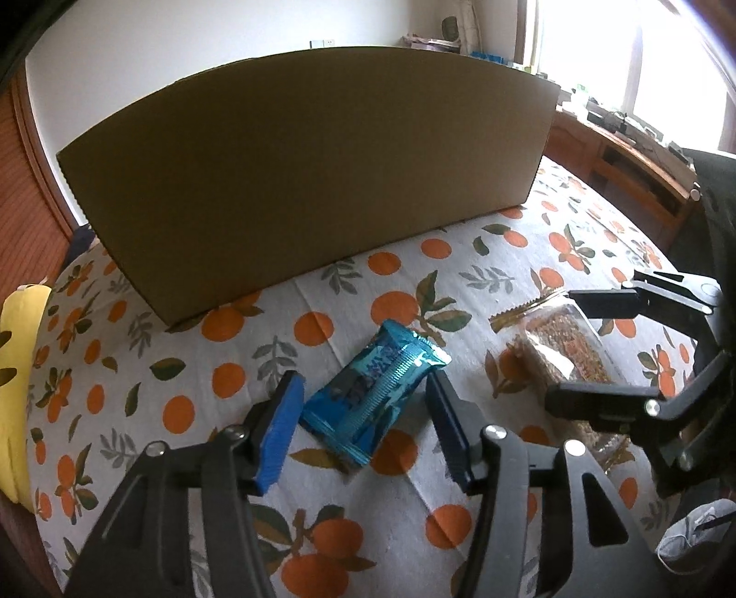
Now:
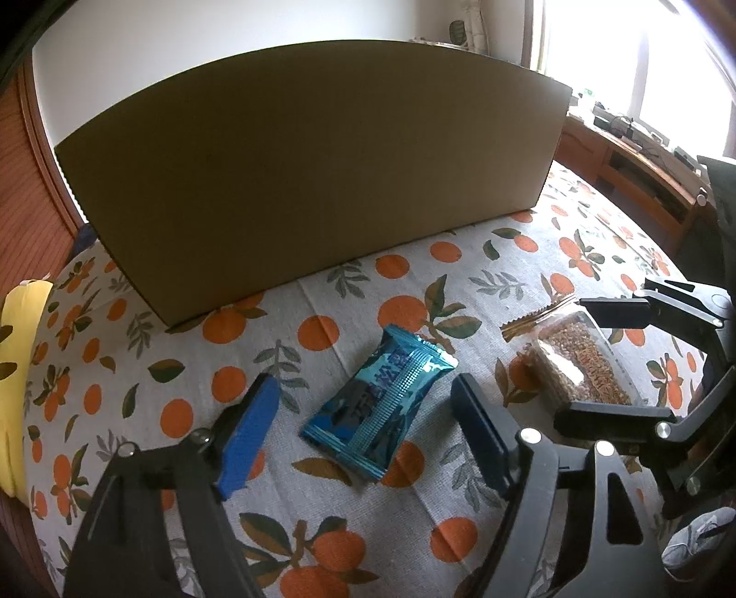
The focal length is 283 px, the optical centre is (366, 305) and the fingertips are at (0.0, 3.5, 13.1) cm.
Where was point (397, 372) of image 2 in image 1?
[388, 364]
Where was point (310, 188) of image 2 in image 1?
[305, 190]
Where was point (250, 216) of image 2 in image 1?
[249, 218]
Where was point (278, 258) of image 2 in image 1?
[275, 258]
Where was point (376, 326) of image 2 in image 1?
[369, 321]
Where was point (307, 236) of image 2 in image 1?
[303, 235]
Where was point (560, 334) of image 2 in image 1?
[548, 325]
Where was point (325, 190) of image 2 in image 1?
[320, 191]
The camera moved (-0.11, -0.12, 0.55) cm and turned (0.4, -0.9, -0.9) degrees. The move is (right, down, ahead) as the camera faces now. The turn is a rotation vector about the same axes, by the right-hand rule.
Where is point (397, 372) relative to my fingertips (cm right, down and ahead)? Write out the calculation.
Same point in image 1: (388, 364)
Lens distortion: small
With the camera's turn undone = (388, 364) rotated by (-0.4, 0.9, 0.9) degrees = (392, 367)
Disparity in x = 392 − 397 = -5 px, too small to triangulate
Depth by eye ≈ 11.2 cm
Right of the camera = (x − centre x) × depth / focal length = (397 − 366) × 11.2 / 283 = 1.2 cm
Down from the camera = (y − centre y) × depth / focal length = (372 − 305) × 11.2 / 283 = 2.7 cm
From the fingertips = (right, down, depth) − fingertips = (1.2, 2.7, 11.2) − (0.0, 3.5, 13.1) = (1.2, -0.8, -1.9) cm
Is that point where the fingertips would close? maybe
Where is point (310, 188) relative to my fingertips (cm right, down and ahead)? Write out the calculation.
Same point in image 1: (305, 190)
Lens distortion: small
With the camera's turn undone = (305, 190) rotated by (-0.4, 0.9, 0.9) degrees = (312, 192)
Disparity in y = 192 − 188 = 4 px, too small to triangulate
Depth by eye ≈ 11.7 cm
Right of the camera ≈ -2.5 cm
Down from the camera ≈ -5.2 cm
From the fingertips = (right, down, depth) − fingertips = (-2.5, -5.2, 11.7) − (0.0, 3.5, 13.1) = (-2.5, -8.7, -1.4) cm
Is that point where the fingertips would close? no
